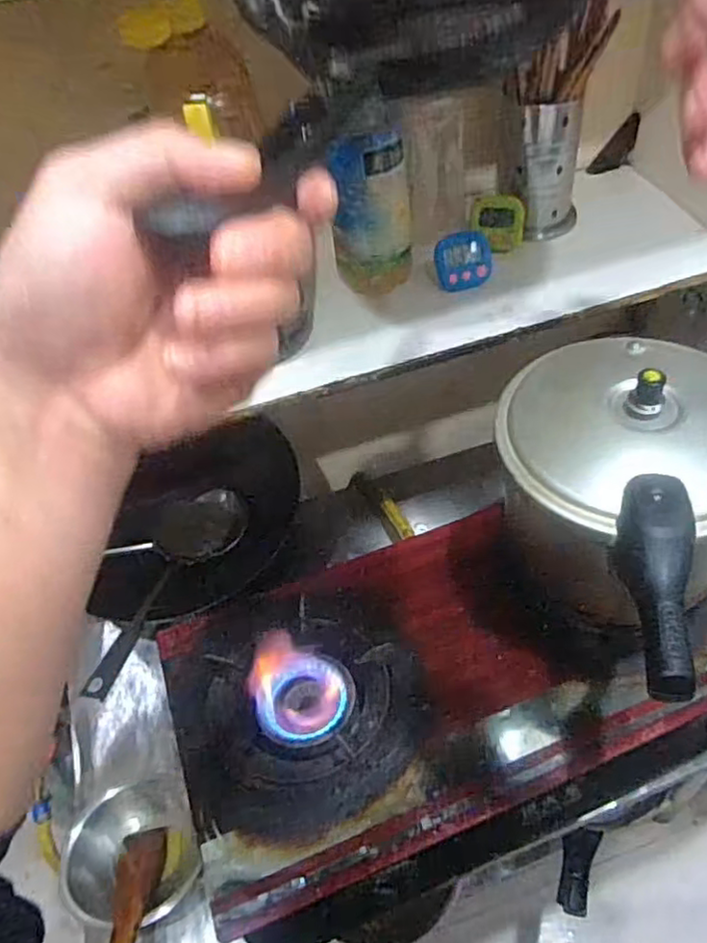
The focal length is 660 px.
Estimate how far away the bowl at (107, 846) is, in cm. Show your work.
Edge pixels: (144, 780), (144, 925)
Actual size ~ 16.2 cm
Size in the image = 925 - 780 = 145 px
Depth = focal length * actual size / size in the image = 660 * 16.2 / 145 = 73.7 cm
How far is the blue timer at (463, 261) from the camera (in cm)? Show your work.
Edge pixels: (463, 230), (463, 292)
Actual size ~ 7.5 cm
Size in the image = 292 - 230 = 62 px
Depth = focal length * actual size / size in the image = 660 * 7.5 / 62 = 79.8 cm
